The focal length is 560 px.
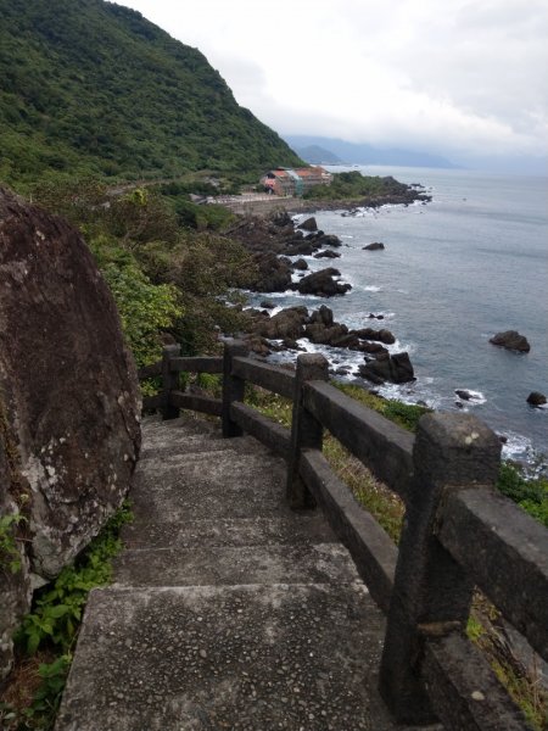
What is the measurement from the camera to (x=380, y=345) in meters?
34.0

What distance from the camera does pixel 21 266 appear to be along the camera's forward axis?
363cm

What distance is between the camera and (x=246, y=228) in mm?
69062

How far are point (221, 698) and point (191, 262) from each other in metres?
17.9

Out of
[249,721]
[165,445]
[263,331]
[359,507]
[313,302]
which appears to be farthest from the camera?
[313,302]

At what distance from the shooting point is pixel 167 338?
54.1 feet

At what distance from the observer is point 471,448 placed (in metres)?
1.99

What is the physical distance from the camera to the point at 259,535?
421cm

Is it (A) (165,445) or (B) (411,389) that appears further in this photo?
(B) (411,389)

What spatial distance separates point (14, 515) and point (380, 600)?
71.8 inches

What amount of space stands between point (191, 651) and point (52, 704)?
2.23 ft

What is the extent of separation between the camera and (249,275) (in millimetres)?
23359

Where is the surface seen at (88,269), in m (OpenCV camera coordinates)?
(-1.48, -0.76, 4.46)

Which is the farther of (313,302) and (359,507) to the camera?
(313,302)

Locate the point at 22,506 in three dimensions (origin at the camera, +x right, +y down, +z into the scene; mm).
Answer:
(-1401, 783, 3111)

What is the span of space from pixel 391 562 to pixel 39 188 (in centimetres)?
2090

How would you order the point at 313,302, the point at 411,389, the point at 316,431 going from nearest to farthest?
the point at 316,431 < the point at 411,389 < the point at 313,302

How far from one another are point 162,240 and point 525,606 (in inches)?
862

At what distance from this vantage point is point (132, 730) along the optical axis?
7.89ft

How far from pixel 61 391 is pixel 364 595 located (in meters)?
2.31

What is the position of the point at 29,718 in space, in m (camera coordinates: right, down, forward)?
(-1.13, 1.64, 2.59)

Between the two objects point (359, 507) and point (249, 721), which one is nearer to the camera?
point (249, 721)

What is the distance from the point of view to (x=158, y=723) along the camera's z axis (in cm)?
244
